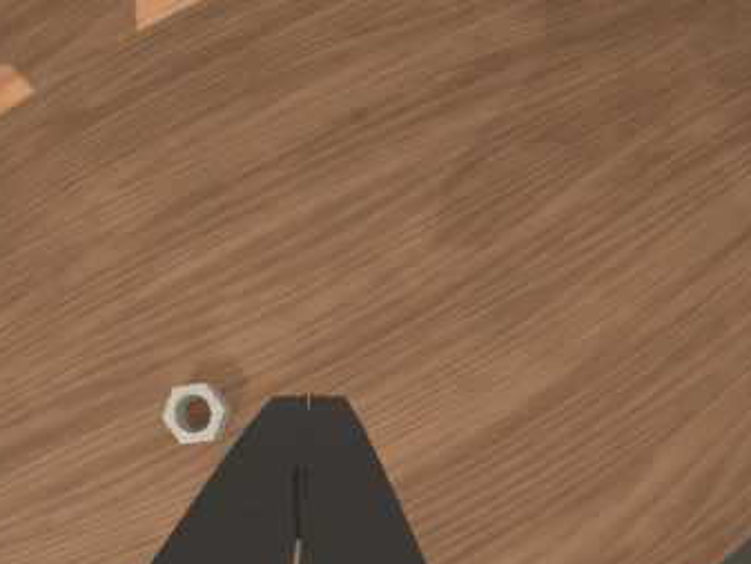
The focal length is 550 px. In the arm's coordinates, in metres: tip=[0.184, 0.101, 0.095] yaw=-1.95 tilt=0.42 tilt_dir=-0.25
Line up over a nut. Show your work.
Nut: at (179, 413)
Spot straight below the gripper: (330, 419)
Gap right in the image ≈ -0.051 m
Gap up in the image ≈ 0.002 m
Image right, in the arm's axes = (cos(yaw), sin(yaw)) = (cos(-1.95), sin(-1.95)) = (-0.370, -0.929)
Image up, in the arm's axes = (-sin(yaw), cos(yaw)) = (0.929, -0.370)
Move = gap right × image right + gap up × image up = -0.051 × (-0.370, -0.929) + 0.002 × (0.929, -0.370) = (0.021, 0.047) m
Goal = tip + move = (0.184, 0.101) + (0.021, 0.047) = (0.205, 0.148) m
Distance to move = √(0.021² + 0.047²) = 0.051 m
Lined up before moving (within 0.02 m)? 0.051 ≥ 0.02, so no
